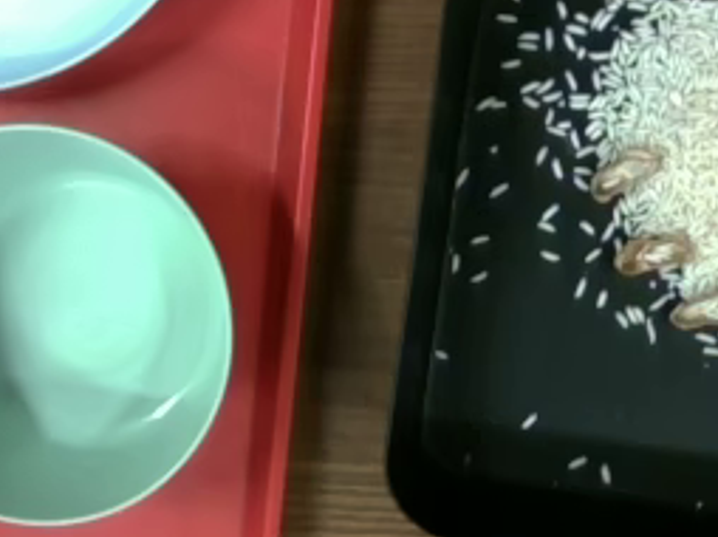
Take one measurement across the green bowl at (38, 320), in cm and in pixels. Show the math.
Actual span ≈ 11.9 cm
Opposite edges: (35, 128), (35, 524)
Span in pixels = 524 - 128 = 396 px
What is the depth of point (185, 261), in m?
0.306
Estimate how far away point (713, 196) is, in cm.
29.4
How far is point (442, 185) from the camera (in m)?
0.297
